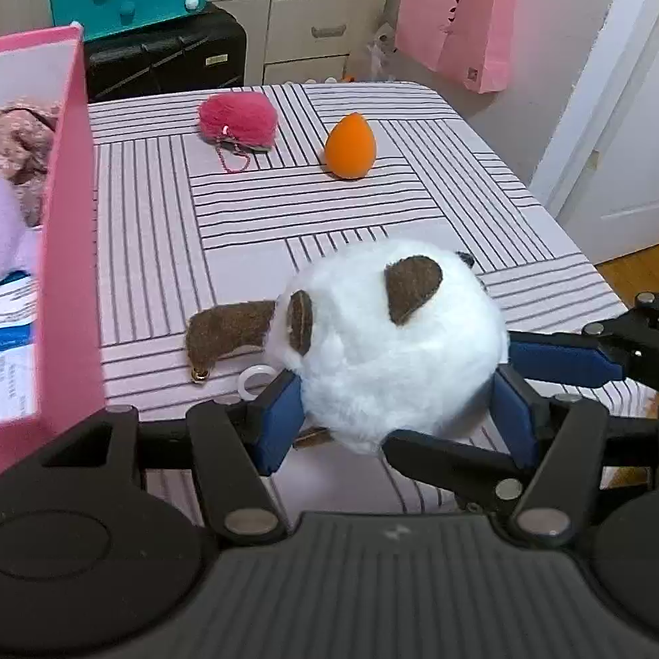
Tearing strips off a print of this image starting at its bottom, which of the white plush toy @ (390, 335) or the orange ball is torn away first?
the white plush toy
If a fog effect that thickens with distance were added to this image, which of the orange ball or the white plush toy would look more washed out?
the orange ball
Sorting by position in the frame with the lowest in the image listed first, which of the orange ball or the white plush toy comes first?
the white plush toy
